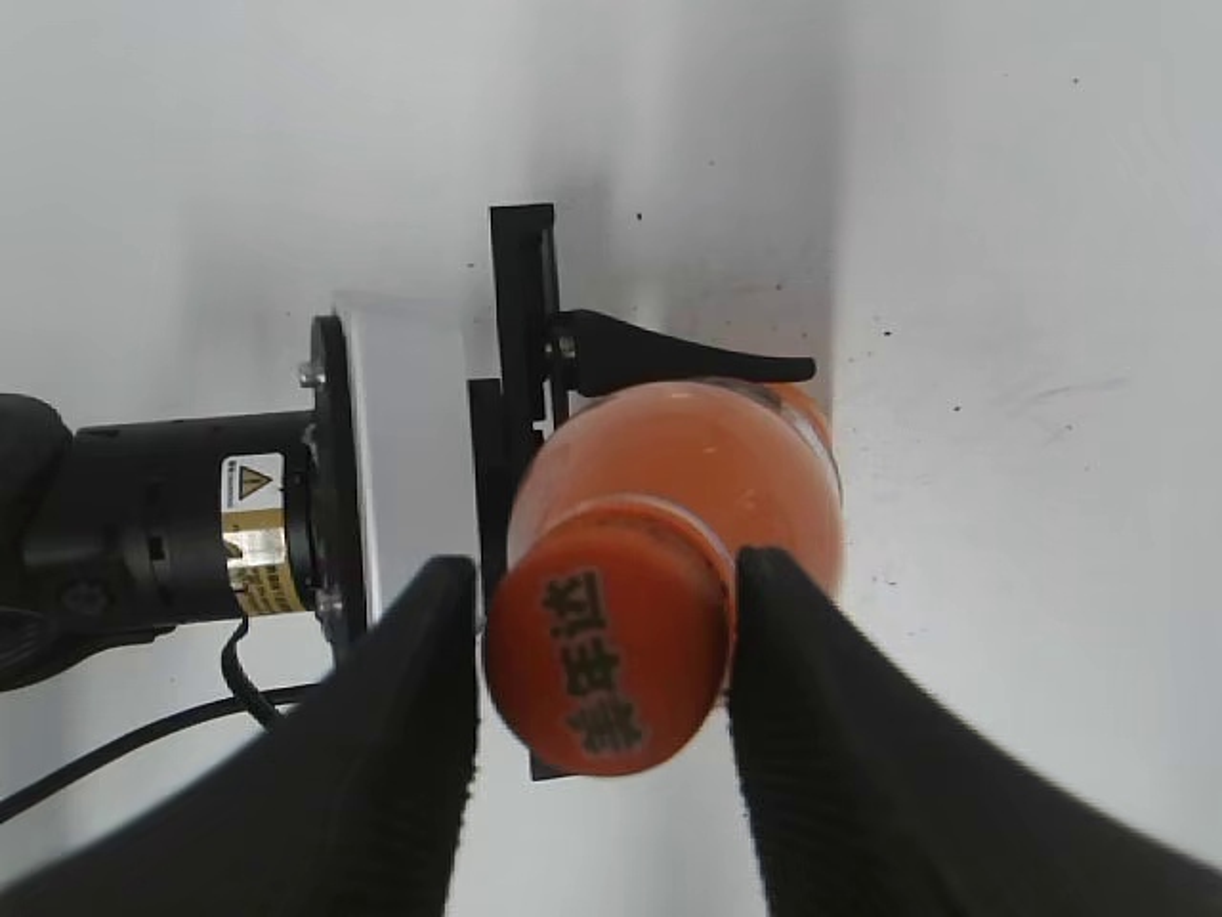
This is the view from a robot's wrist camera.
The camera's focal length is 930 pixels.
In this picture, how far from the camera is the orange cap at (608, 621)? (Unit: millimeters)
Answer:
105
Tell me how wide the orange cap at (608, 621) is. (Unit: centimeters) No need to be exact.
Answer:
3
